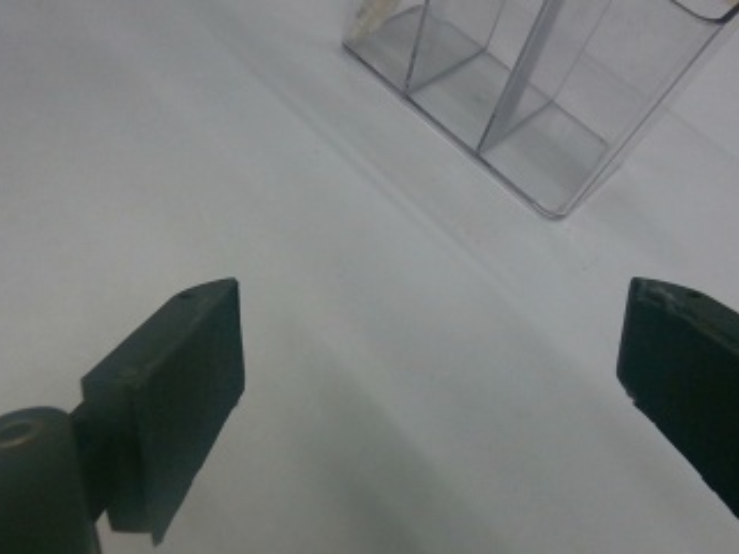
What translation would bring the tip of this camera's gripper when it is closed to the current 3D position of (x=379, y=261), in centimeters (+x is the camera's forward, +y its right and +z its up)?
(6.2, -0.9, 1.2)

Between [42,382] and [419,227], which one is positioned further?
[419,227]

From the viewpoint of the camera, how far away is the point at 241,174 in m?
0.18

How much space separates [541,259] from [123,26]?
0.646 ft

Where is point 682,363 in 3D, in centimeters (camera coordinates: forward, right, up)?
(7.7, 4.9, -1.4)

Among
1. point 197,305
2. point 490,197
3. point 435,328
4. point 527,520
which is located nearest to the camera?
point 197,305

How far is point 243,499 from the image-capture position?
0.13 metres

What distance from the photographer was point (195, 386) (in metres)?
0.08

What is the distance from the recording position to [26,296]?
15.2 centimetres

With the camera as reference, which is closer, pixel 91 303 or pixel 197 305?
pixel 197 305

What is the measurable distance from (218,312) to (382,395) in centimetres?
7.6

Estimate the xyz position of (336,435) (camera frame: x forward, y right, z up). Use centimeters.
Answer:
(14.4, -0.9, -4.5)

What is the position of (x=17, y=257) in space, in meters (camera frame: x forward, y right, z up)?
(0.157, -0.108, 0.006)

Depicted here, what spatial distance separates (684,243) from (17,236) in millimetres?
241

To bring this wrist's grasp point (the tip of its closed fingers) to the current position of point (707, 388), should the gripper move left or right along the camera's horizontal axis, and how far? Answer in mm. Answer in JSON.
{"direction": "right", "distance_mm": 37}

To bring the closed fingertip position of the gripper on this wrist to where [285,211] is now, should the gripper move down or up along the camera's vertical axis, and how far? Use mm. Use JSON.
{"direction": "up", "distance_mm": 30}

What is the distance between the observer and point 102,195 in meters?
0.17

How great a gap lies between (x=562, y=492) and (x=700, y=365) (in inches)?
3.45

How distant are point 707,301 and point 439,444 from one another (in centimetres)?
8.7

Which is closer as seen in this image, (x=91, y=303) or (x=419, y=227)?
(x=91, y=303)

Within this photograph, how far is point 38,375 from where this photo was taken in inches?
5.56

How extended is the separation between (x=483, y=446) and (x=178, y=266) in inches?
4.34

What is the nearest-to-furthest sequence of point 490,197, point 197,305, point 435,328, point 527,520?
point 197,305
point 527,520
point 435,328
point 490,197

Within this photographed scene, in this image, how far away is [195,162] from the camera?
0.603 feet

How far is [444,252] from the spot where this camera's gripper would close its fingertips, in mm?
71

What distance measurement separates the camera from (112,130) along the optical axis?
186 millimetres

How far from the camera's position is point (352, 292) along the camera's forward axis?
0.548 feet
